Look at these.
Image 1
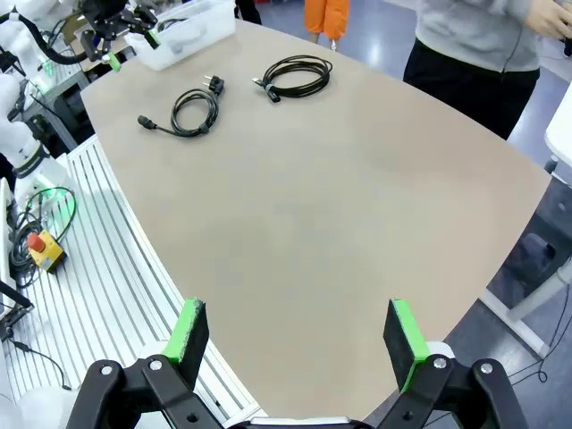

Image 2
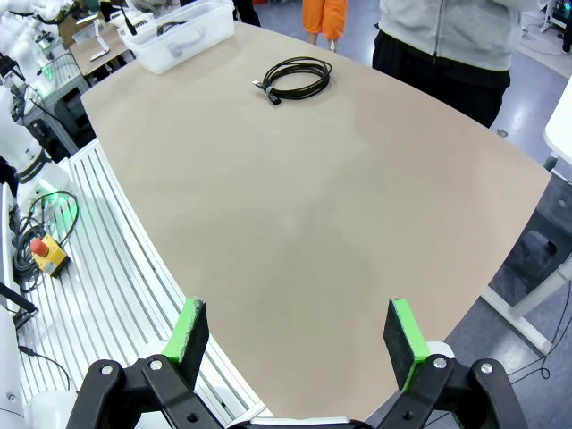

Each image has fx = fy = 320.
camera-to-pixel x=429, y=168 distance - 0.491 m
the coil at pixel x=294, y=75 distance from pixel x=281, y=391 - 0.647 m
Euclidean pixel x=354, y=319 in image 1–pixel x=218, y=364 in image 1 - 0.269 m
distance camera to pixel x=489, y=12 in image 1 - 0.504 m
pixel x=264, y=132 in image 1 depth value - 0.588 m
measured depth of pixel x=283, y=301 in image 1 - 0.402 m
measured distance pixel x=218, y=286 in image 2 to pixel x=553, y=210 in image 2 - 1.175 m
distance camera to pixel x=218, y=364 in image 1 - 0.507 m
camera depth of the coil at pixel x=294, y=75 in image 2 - 0.702 m
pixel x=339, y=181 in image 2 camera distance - 0.504 m
